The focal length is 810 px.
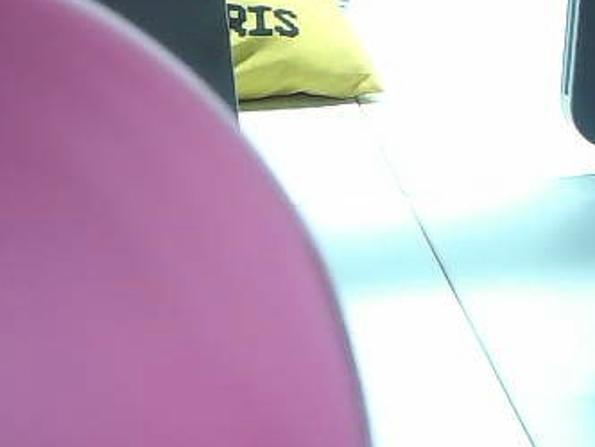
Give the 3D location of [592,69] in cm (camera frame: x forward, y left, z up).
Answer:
(47.8, -17.4, 9.1)

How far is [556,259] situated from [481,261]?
0.130 ft

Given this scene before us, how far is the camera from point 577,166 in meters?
0.537

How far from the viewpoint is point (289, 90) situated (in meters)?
0.693

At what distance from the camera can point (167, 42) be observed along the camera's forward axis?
0.445 metres

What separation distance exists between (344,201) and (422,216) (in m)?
0.053

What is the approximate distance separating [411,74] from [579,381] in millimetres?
461

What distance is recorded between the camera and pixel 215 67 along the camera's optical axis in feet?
1.501

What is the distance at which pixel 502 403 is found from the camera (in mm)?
330

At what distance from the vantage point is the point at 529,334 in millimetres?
370

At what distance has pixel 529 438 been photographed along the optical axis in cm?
31.1

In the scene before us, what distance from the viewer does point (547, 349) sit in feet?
1.183

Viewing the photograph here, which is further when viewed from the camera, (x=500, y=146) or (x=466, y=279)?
(x=500, y=146)

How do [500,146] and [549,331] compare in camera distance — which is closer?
[549,331]

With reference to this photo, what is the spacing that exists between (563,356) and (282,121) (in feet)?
1.185

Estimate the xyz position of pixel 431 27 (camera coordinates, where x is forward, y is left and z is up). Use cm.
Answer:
(89.9, -14.7, 21.5)

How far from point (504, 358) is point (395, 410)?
0.060 metres

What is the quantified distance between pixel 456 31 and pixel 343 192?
416 millimetres

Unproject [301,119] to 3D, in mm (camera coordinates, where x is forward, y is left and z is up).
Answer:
(661, -4, 84)

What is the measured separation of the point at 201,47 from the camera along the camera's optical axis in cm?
45.0
